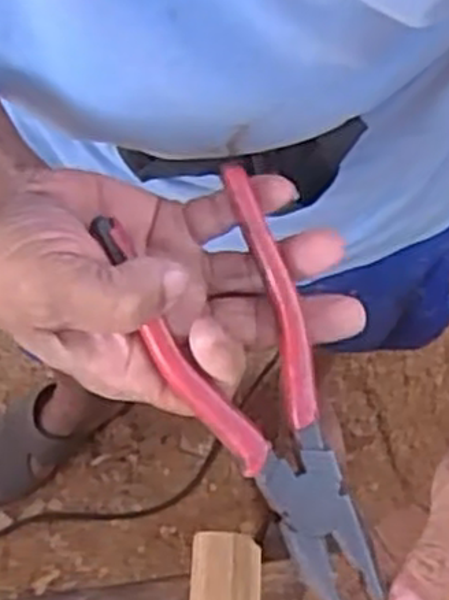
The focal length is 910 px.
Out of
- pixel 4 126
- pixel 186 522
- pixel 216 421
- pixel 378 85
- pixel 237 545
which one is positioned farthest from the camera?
pixel 186 522

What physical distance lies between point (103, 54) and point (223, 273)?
0.109 meters

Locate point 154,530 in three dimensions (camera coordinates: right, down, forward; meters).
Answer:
(-0.096, 0.315, 1.282)

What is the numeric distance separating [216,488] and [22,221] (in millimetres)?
974

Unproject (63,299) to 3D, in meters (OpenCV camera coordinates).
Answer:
(-0.060, -0.001, 0.346)

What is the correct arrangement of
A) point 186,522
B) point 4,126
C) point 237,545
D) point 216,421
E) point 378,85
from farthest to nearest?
point 186,522
point 237,545
point 378,85
point 4,126
point 216,421

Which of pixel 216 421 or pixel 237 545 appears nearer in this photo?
pixel 216 421

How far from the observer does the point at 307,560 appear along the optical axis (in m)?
0.378

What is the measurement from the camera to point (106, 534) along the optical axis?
1289 millimetres

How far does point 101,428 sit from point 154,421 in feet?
0.244

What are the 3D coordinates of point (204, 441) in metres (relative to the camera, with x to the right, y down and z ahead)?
(-0.027, 0.200, 1.312)

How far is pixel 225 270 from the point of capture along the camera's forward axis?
0.406m

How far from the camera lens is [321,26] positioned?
1.286 feet

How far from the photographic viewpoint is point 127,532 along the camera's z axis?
128.8 centimetres

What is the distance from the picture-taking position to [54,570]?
127.0 centimetres

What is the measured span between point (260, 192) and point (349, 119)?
0.358 feet

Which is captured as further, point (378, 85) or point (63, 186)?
point (378, 85)

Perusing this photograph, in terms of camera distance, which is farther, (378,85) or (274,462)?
(378,85)

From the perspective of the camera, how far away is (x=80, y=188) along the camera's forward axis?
394 millimetres

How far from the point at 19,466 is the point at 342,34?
3.285ft

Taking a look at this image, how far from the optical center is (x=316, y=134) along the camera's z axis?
474mm

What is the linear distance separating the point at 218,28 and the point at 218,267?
0.344ft

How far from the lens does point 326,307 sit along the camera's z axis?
0.398m
